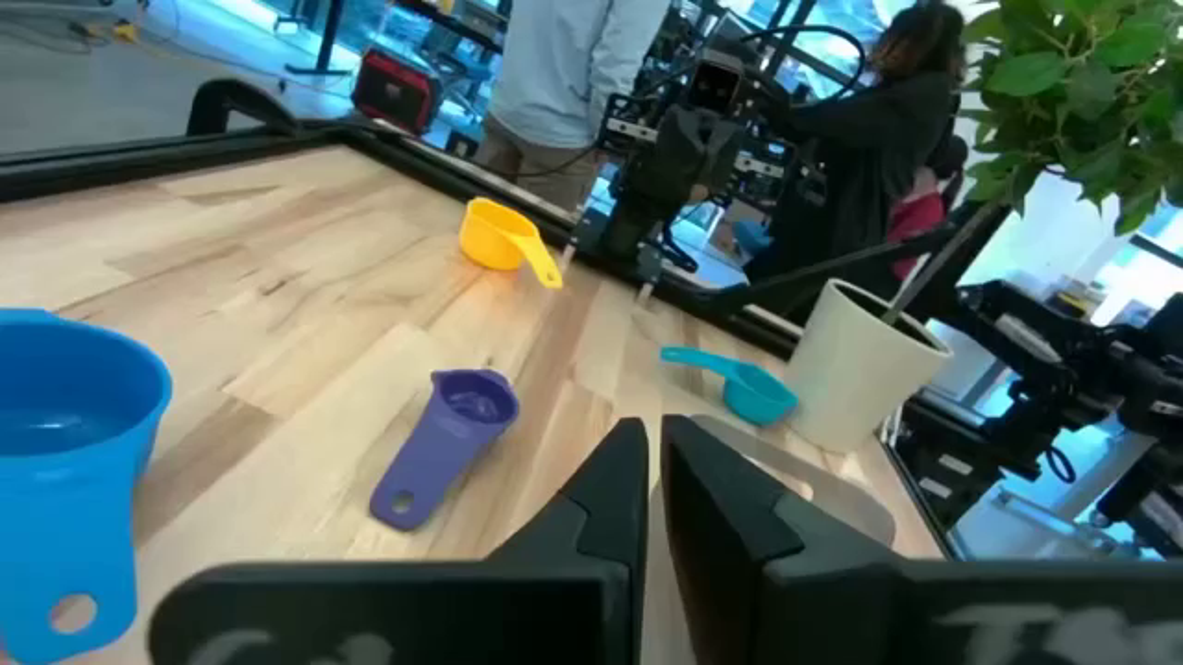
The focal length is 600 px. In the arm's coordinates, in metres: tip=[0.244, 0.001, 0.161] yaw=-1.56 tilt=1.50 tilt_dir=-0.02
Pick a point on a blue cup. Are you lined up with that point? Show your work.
Blue cup: pixel (84, 379)
Spot straight below the gripper: below the picture
Gap right in the picture ~ -0.179 m
Gap up in the picture ~ 0.128 m
Picture right, in the arm's axes = (cos(yaw), sin(yaw)) = (cos(-1.56), sin(-1.56)) = (0.011, -1.000)
Picture up, in the arm's axes = (-sin(yaw), cos(yaw)) = (1.000, 0.011)
Move = gap right * picture right + gap up * picture up = -0.179 * (0.011, -1.000) + 0.128 * (1.000, 0.011) = (0.126, 0.180) m
Goal = tip + move = (0.244, 0.001) + (0.126, 0.180) = (0.370, 0.181) m
Distance to move = sqrt(0.126**2 + 0.180**2) = 0.220 m
Lined up (within 0.02 m)? 0.220 >= 0.02, so no
